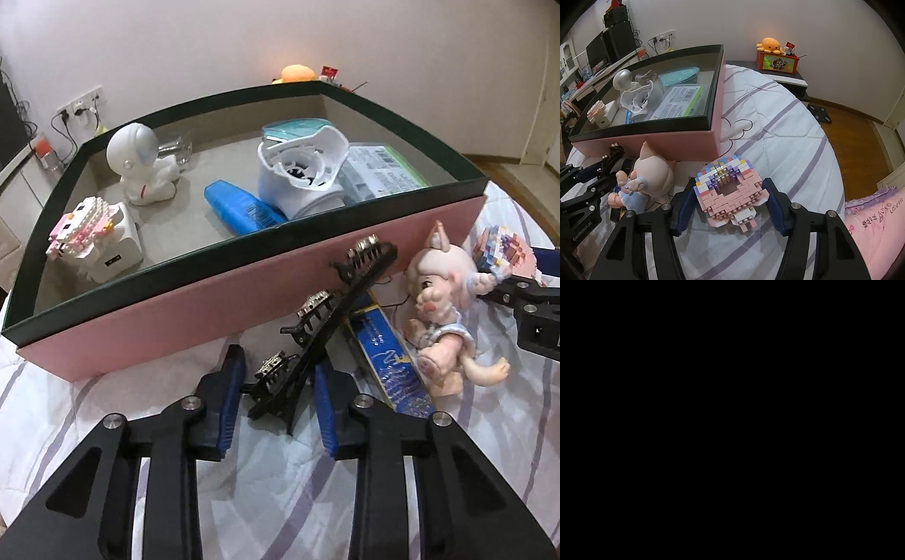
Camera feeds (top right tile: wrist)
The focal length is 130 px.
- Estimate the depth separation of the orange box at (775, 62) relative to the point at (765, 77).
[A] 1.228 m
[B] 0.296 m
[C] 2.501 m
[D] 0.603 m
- [D] 0.603 m
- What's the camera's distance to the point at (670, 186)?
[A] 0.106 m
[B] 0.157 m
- [A] 0.106 m
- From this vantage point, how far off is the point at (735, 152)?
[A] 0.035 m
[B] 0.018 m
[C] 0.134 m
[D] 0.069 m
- [C] 0.134 m
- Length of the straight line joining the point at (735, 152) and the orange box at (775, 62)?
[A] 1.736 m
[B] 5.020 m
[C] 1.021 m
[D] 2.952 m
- [C] 1.021 m
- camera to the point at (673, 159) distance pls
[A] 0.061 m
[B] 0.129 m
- [B] 0.129 m
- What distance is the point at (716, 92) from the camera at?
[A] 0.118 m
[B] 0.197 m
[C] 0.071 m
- [A] 0.118 m
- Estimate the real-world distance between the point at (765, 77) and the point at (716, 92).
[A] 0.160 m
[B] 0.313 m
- [A] 0.160 m
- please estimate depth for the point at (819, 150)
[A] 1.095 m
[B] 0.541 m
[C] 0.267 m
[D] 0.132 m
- [D] 0.132 m
